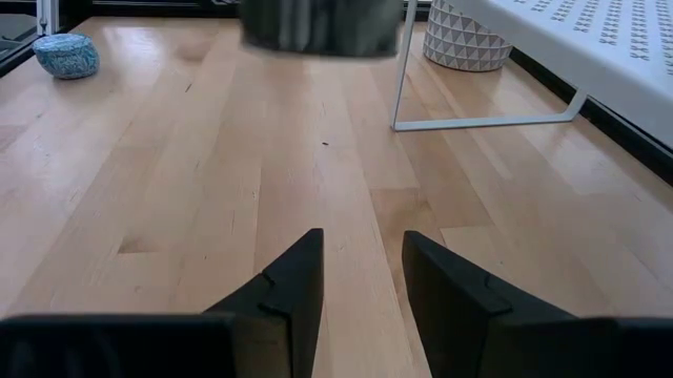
Checking: how far is the surface at (226, 125) from my camera right now?
A: 14.2 inches B: 8.5 inches
A
Please tell me the depth of the surface at (606, 314) as seen from the camera.
A: 18.0 inches B: 38.3 inches C: 8.5 inches D: 4.0 inches
C
Now determine: the surface at (189, 301) or the surface at (186, 175), which is farther from the camera?
A: the surface at (186, 175) B: the surface at (189, 301)
A
